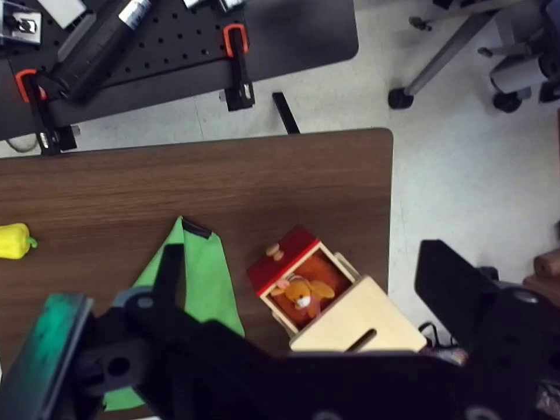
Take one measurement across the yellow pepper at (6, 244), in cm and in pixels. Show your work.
True size ≈ 4.9 cm
Endpoints: (4, 225), (9, 259)
Size in pixels = √((9 - 4)² + (259 - 225)²) = 34 px
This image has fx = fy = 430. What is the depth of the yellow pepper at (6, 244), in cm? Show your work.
Depth = focal length · true size / size in pixels = 430 · 4.9 / 34 = 62.0 cm
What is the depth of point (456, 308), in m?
0.135
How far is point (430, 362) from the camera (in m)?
0.095
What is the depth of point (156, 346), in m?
0.102
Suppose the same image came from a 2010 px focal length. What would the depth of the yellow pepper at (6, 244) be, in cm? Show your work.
Depth = focal length · true size / size in pixels = 2010 · 4.9 / 34 = 289.7 cm
